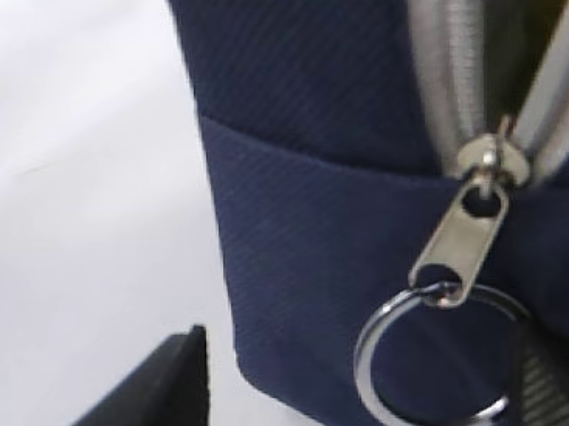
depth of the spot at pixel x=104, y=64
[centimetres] 36.1 cm.
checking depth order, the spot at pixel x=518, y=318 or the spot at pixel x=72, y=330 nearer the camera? The spot at pixel x=518, y=318.
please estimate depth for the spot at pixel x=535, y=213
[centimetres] 9.7 cm.
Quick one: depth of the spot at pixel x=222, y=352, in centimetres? 21.1 cm.
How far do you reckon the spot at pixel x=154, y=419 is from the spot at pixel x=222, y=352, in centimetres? 11.7 cm.
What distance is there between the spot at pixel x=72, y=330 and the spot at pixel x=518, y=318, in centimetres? 15.6 cm.
